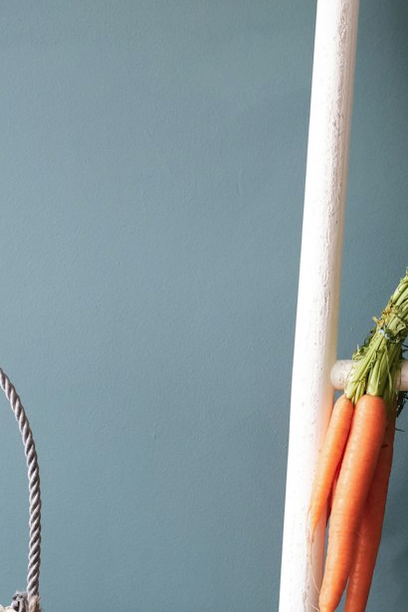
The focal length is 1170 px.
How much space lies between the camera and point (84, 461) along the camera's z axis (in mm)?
1341

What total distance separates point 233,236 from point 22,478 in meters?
0.35

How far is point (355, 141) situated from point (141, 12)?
28cm

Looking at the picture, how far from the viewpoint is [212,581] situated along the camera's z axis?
52.9 inches

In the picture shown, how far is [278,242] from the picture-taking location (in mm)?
1303

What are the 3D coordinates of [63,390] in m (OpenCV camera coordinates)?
(-0.15, 0.09, 1.34)

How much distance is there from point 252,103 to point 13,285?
333 mm

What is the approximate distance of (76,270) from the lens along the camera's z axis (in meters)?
1.32

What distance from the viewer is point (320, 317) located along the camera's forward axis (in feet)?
3.85

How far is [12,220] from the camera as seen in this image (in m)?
1.32

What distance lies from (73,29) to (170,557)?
60 cm

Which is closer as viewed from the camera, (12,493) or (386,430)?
(386,430)

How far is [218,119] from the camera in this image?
1293mm

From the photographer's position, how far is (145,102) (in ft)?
4.25

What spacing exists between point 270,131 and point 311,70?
84 mm

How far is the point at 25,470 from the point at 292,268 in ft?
1.21

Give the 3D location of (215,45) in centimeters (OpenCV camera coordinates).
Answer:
(1, -29, 128)

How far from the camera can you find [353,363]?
1164 millimetres

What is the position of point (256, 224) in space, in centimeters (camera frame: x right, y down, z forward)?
(6, -9, 130)
